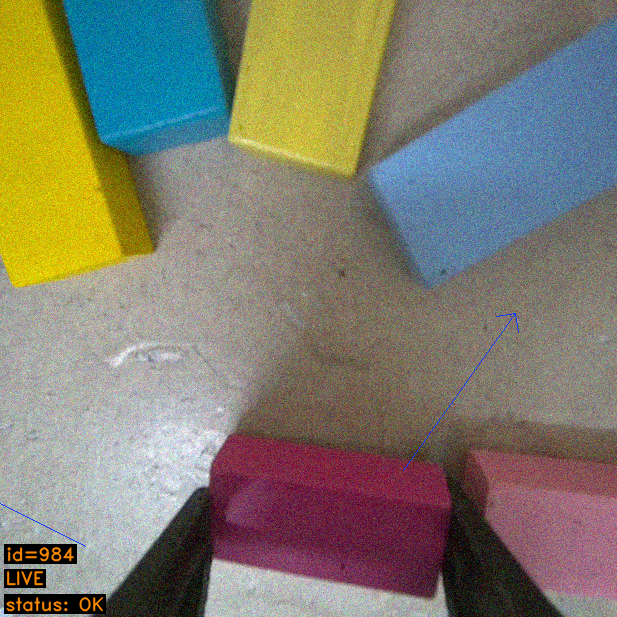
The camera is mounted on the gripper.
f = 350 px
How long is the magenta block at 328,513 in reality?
6 centimetres.
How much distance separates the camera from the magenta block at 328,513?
It's about 9 centimetres away.
